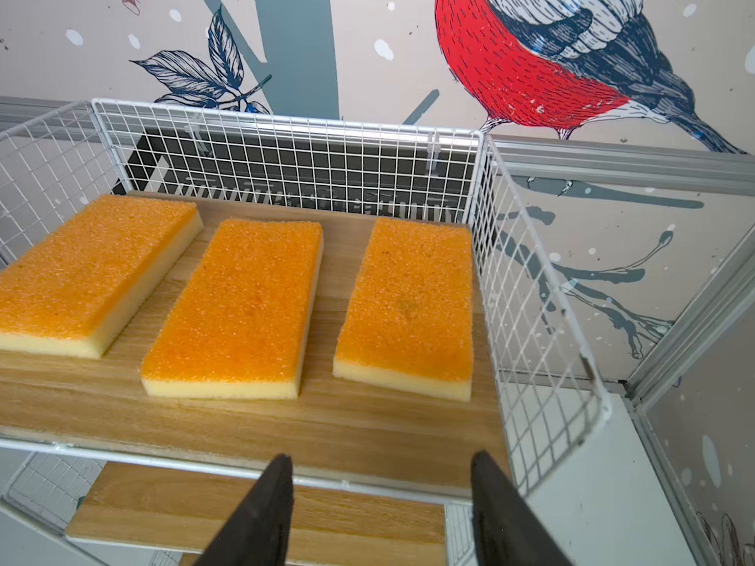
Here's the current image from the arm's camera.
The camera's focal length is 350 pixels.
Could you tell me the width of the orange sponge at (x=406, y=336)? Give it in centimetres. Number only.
6.6
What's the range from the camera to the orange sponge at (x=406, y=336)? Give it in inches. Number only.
6.9
